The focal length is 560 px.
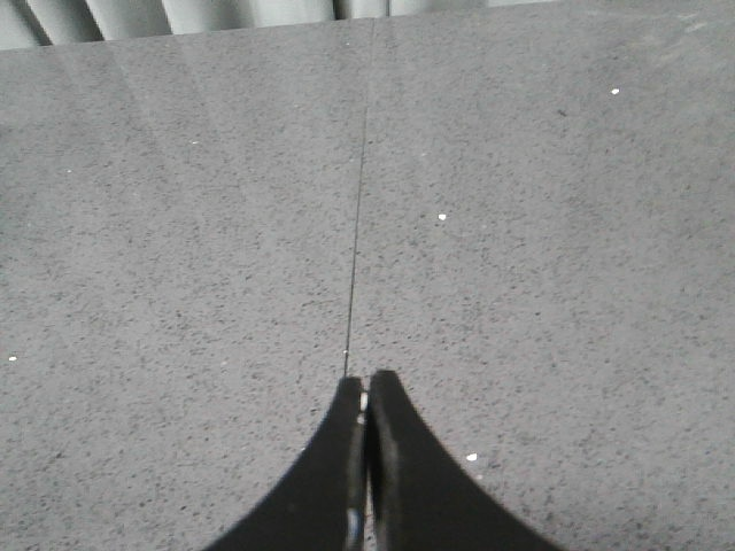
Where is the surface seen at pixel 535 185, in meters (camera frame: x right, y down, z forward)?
(0.129, -0.058, 0.427)

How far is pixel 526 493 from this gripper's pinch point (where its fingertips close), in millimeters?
208

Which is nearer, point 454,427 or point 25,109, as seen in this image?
point 454,427

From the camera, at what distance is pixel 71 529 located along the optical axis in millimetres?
303

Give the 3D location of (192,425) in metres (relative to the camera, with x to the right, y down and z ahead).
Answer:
(-0.101, 0.096, 0.333)

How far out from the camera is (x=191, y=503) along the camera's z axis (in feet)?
1.000

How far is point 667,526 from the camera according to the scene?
272mm

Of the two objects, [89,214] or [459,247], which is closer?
[459,247]

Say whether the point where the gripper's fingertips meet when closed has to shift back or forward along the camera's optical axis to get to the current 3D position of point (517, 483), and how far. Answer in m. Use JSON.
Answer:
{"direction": "forward", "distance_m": 0.176}

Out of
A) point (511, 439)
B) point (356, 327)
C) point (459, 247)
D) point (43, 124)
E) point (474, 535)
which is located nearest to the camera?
point (474, 535)

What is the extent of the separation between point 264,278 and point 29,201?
235 millimetres

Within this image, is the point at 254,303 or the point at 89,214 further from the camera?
the point at 89,214

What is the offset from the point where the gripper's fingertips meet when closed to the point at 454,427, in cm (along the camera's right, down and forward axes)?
(4.7, 6.0, 19.8)

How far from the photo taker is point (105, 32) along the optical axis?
656 millimetres

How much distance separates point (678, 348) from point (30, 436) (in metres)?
0.385

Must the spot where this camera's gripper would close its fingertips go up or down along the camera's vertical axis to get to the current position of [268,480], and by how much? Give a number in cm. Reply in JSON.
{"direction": "down", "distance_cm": 8.6}

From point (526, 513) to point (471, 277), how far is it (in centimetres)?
15.0

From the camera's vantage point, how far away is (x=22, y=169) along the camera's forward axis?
0.511 meters

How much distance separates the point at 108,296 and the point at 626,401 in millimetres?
341

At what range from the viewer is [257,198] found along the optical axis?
0.452 metres

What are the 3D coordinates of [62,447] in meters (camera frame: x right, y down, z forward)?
(-0.176, 0.108, 0.334)

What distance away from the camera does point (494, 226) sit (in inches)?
15.96

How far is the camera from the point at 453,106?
500 millimetres

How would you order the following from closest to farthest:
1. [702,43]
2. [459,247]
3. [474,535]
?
[474,535] < [459,247] < [702,43]

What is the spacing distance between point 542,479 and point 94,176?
42.5cm

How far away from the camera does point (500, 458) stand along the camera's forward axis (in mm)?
301

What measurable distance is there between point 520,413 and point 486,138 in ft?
0.792
